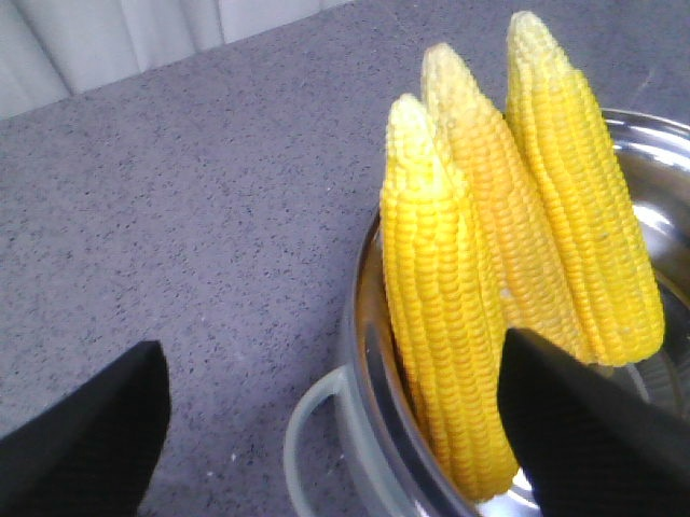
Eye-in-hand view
forward gap from fingertips along the approach axis to the pot near (399, 478):
5 cm
required lateral move for the corn near (556, 124):
right
the pot near (399, 478) left or right of hand:
right
Wrist-cam up/down from the gripper axis toward the pot near (399, 478):
down
the corn near (556, 124) forward offset from fingertips along the approach axis:
15 cm
